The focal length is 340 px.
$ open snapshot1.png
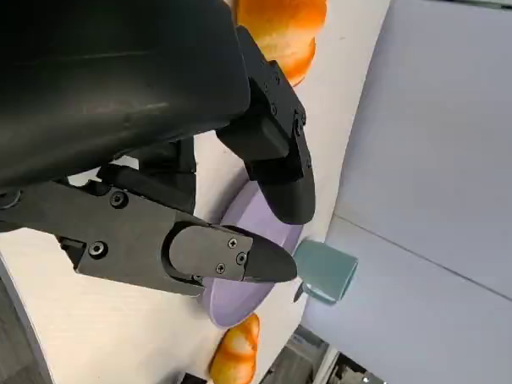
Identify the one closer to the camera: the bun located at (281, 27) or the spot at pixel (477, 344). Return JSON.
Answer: {"answer": "bun located at (281, 27)"}
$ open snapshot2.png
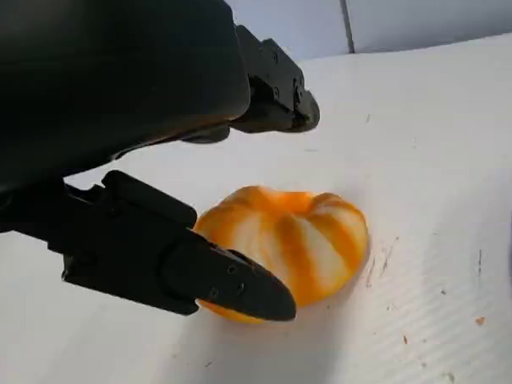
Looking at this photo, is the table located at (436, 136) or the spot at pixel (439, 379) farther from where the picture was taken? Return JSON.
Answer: {"answer": "table located at (436, 136)"}
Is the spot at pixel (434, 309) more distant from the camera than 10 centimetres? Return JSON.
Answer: {"answer": true}
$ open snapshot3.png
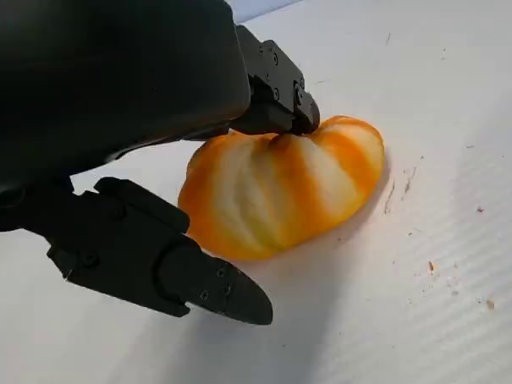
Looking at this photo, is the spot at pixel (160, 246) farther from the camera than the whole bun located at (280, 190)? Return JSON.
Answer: {"answer": false}
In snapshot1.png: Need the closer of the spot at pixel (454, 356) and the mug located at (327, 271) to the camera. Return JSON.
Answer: {"answer": "mug located at (327, 271)"}
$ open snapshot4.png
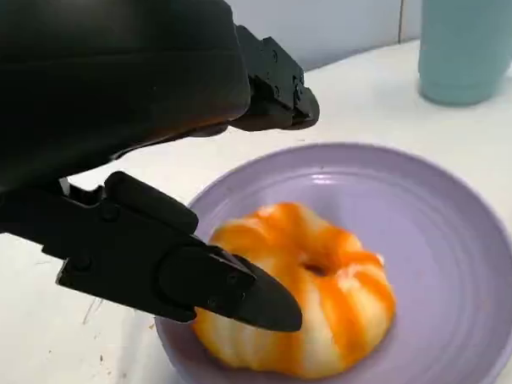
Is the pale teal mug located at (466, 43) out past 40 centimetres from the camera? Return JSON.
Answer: {"answer": false}
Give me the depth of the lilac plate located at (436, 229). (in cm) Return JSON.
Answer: {"answer_cm": 20.7}
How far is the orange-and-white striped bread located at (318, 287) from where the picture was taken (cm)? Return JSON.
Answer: {"answer_cm": 16.2}
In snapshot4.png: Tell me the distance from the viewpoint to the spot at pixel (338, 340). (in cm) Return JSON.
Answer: {"answer_cm": 15.2}
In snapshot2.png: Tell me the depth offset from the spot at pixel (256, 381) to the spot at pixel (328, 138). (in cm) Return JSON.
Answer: {"answer_cm": 14.9}
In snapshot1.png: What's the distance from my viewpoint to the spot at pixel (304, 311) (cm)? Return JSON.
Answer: {"answer_cm": 89.4}
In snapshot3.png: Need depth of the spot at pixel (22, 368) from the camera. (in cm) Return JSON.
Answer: {"answer_cm": 20.0}
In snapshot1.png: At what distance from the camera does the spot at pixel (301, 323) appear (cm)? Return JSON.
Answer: {"answer_cm": 92.1}
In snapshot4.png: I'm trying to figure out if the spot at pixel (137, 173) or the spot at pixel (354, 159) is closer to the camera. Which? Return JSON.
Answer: {"answer": "spot at pixel (354, 159)"}
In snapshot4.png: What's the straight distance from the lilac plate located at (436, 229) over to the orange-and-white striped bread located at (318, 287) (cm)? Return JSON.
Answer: {"answer_cm": 9.6}
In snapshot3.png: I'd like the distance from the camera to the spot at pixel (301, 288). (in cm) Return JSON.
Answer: {"answer_cm": 15.2}
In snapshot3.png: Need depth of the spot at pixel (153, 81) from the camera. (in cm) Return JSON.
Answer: {"answer_cm": 6.4}
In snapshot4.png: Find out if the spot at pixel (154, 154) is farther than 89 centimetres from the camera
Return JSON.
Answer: {"answer": false}
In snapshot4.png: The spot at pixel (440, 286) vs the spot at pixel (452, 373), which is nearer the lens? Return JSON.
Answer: {"answer": "spot at pixel (452, 373)"}
